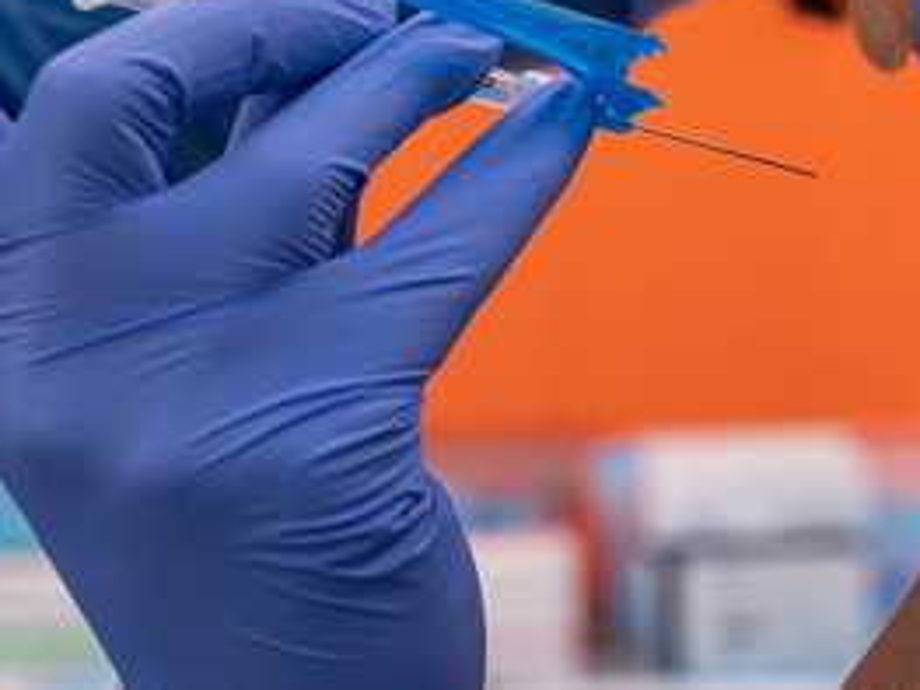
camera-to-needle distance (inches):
21.1
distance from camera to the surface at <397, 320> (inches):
20.1
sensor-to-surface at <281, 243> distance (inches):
20.1
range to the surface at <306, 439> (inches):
19.6
